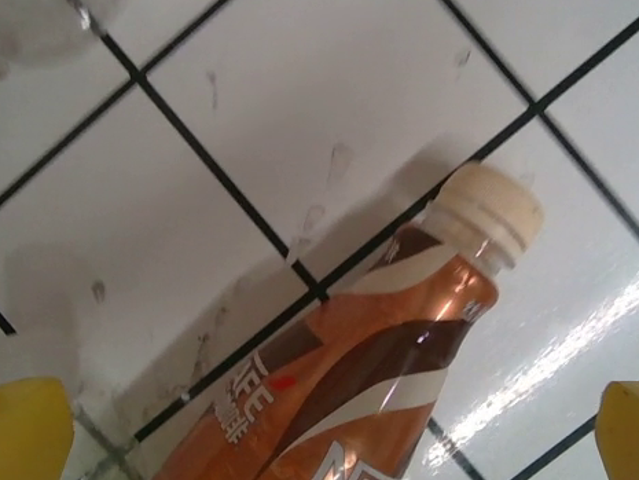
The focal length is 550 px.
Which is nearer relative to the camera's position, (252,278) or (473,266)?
(473,266)

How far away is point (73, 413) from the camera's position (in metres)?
0.208

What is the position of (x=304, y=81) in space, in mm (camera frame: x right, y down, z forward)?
(-5, -56, 188)

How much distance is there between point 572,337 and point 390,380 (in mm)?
81

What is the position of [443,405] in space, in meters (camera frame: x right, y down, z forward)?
(0.045, 0.059, 0.198)

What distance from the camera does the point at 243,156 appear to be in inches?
7.59

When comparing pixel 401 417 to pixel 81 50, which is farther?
pixel 81 50

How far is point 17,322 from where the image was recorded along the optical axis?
20.5 centimetres

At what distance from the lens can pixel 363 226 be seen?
19.3 centimetres

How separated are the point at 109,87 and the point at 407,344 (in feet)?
0.448

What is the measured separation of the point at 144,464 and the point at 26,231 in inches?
3.82

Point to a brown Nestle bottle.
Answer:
(356, 411)

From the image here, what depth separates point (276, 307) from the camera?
0.198 meters

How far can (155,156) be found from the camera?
195mm

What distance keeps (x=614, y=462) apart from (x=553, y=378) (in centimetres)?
11.0

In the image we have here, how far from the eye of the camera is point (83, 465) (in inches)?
8.28

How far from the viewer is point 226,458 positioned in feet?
0.506

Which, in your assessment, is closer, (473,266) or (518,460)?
(473,266)
